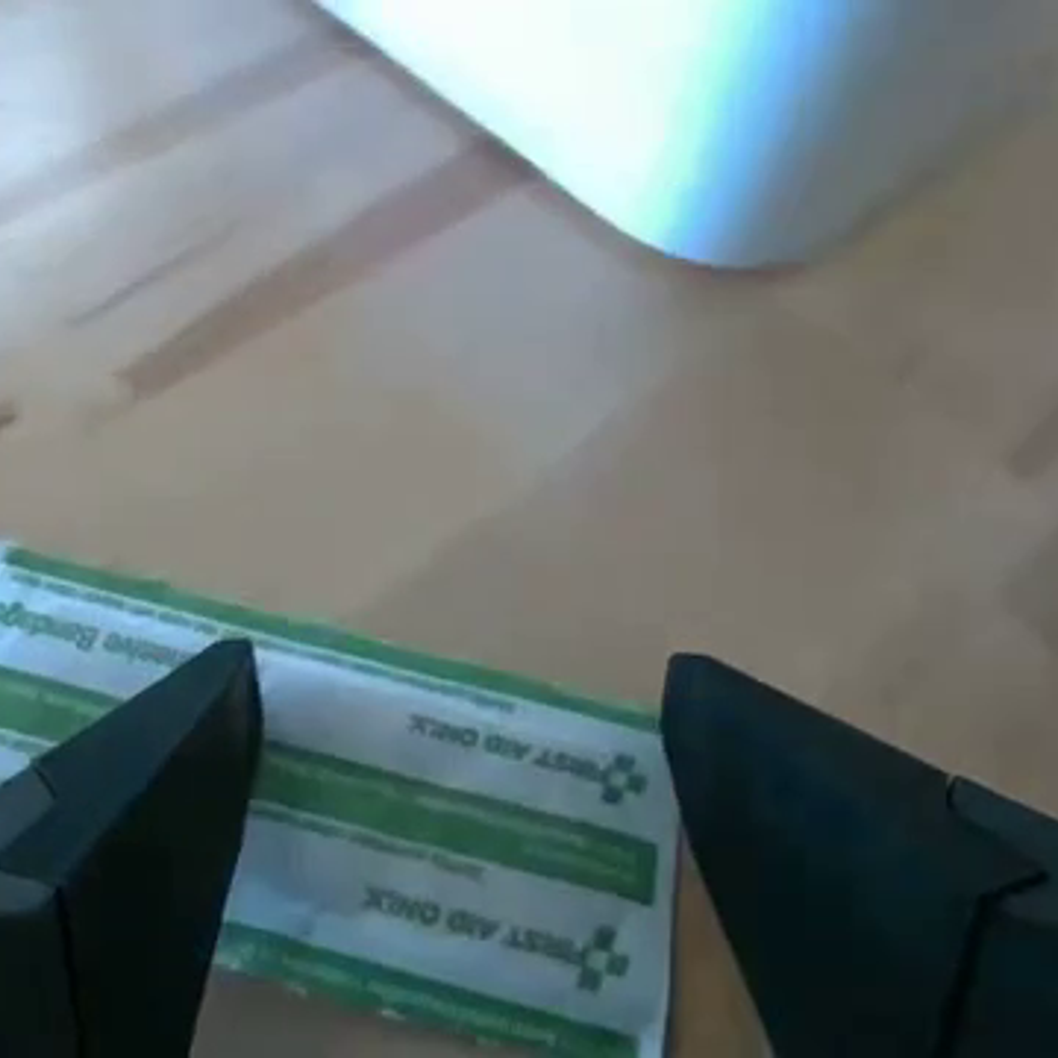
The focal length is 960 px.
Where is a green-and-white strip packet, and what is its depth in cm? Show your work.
Pixel: (456, 862)
Edges: (228, 964), (320, 626)
Size in pixels = sqrt((320 - 228)^2 + (964 - 626)^2) = 350 px
True size: about 3.5 cm
Distance from the camera = focal length * true size / size in pixels = 960 * 3.5 / 350 = 9.6 cm
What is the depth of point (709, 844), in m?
0.09
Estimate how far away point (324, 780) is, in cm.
9.8
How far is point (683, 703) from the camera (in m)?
0.10
